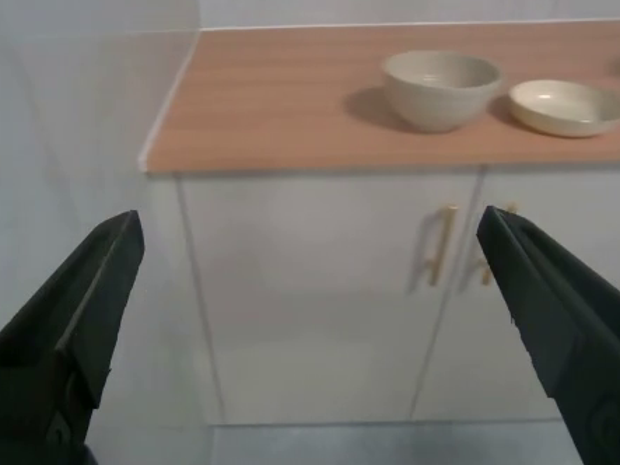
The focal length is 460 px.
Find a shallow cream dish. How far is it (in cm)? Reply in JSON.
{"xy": [568, 105], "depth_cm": 62.5}
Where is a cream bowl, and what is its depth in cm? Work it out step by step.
Position in the image: (440, 90)
Edges: (384, 91), (496, 91)
Span in the image = 496 − 384 = 112 px
Real span ≈ 12.9 cm
Depth = focal length × real span / span in the image = 460 × 12.9 / 112 = 53.0 cm
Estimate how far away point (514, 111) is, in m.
0.599
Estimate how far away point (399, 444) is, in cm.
101.8
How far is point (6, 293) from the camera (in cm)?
26.5
